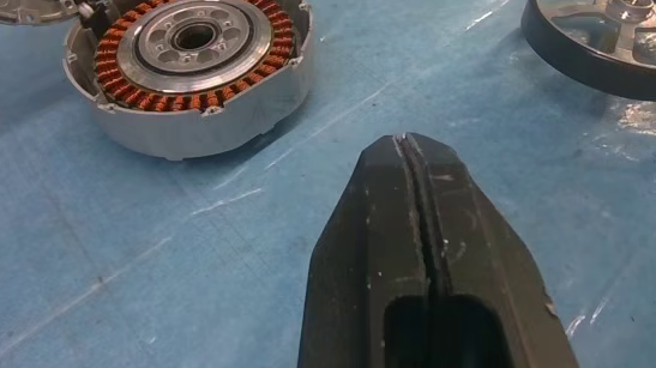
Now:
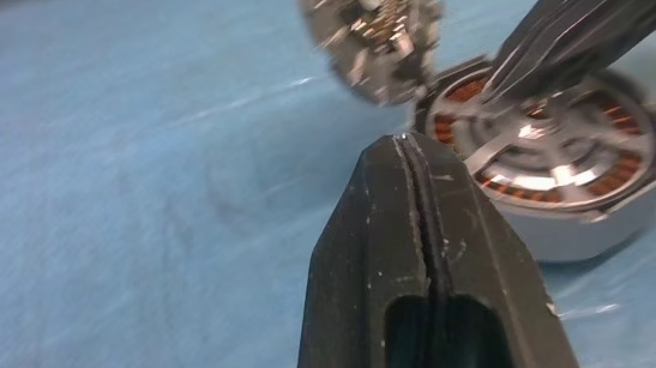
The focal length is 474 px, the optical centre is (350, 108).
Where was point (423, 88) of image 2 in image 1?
[89, 4]
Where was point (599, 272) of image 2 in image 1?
[254, 162]
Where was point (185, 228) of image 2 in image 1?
out of view
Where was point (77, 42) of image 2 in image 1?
out of view
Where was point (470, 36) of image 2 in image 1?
out of view
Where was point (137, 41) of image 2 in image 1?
out of view
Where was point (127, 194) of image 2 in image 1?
out of view
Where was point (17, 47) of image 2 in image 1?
out of view
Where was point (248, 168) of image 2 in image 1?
out of view
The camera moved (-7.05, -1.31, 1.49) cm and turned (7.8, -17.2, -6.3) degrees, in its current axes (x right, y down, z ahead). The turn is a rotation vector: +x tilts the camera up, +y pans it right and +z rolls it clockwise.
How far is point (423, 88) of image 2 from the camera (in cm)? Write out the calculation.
Same point in image 1: (89, 4)
Lens distortion: small
Without the rotation = (89, 4) rotated by (-7.8, 17.2, 6.3) degrees = (263, 60)
Parallax in x = 263 - 423 = -160 px
Pixels from centre = 263 - 350 = -87 px
Depth = (focal length · move right - pixels from centre · move ahead) / parallax = (474 · (-7.05) - (-87) · 1.49) / (-160) = (-3341.7 - (-129.63)) / (-160) = -3212.07 / (-160) = 20.1 cm
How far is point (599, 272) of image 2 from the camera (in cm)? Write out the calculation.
Same point in image 1: (254, 162)
Lens distortion: small
Without the rotation = (254, 162) rotated by (-7.8, 17.2, 6.3) degrees = (388, 224)
Parallax in x = 388 - 599 = -211 px
Pixels from centre = 388 - 350 = 38 px
Depth = (focal length · move right - pixels from centre · move ahead) / parallax = (474 · (-7.05) - 38 · 1.49) / (-211) = (-3341.7 - 56.62) / (-211) = -3398.32 / (-211) = 16.1 cm
